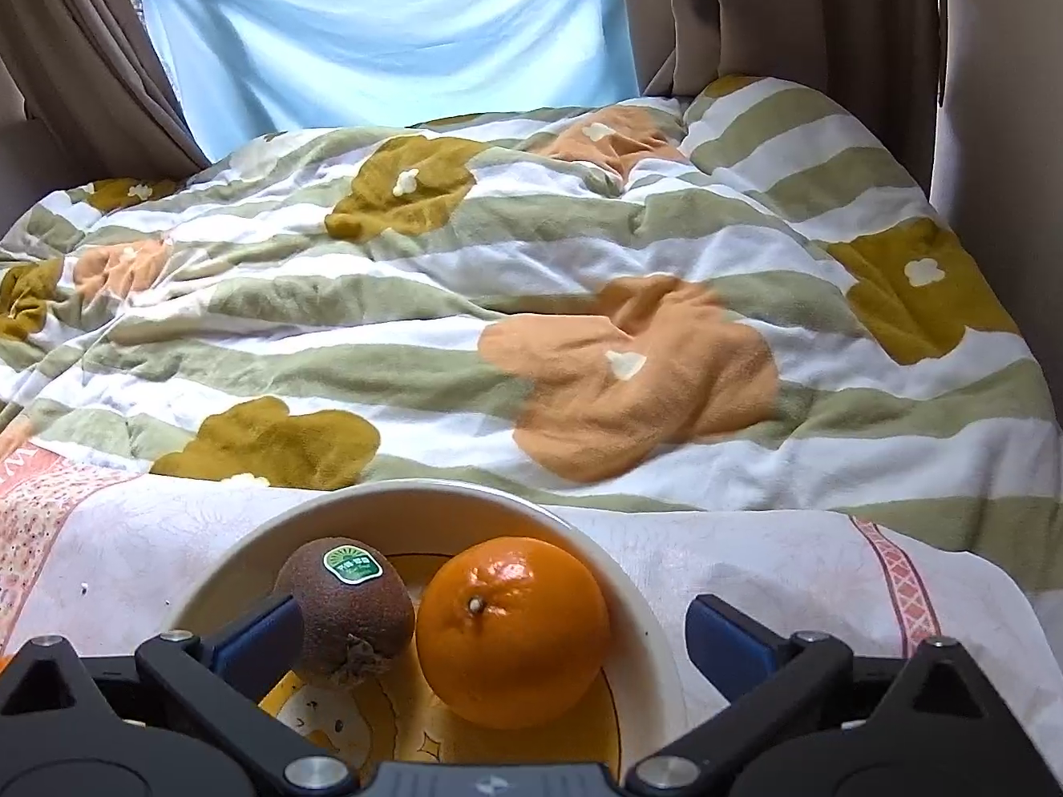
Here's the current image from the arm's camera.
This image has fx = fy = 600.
Q: Would the right arm have the shorter reach to the kiwi, if arms stood at the photo's left and right edges?
A. yes B. no
A: B. no
Q: If I add a logo on one half, which half keeps it off the kiwi, right or left?
A. left B. right
A: B. right
